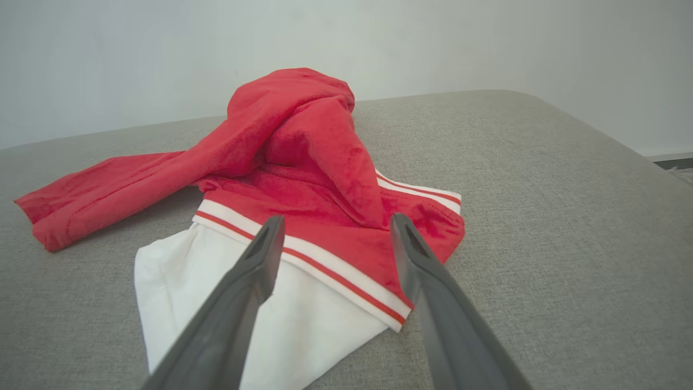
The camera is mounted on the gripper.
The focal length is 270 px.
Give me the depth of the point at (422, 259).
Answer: It's about 3.4 inches away.
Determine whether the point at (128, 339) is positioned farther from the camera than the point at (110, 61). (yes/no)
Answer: no
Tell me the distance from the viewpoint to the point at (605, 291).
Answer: Depth: 5.9 inches.
